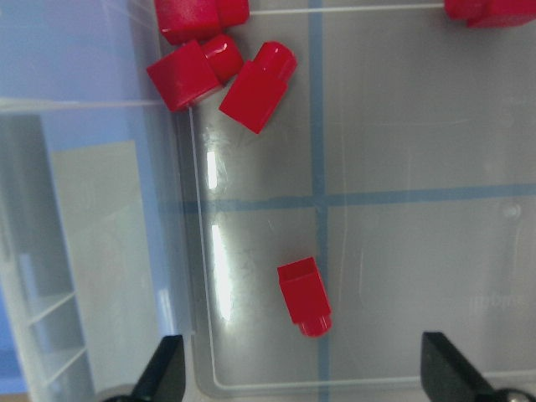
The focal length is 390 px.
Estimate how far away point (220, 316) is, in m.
0.33
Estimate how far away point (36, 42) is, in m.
0.15
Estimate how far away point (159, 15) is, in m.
0.24
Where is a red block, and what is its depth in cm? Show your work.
Location: (300, 280)
Edges: (294, 262), (318, 335)
Span in pixels = sqrt((318 - 294)^2 + (335 - 262)^2) = 77 px
True span ≈ 5.7 cm
Depth = focal length * true span / span in pixels = 390 * 5.7 / 77 = 28.9 cm
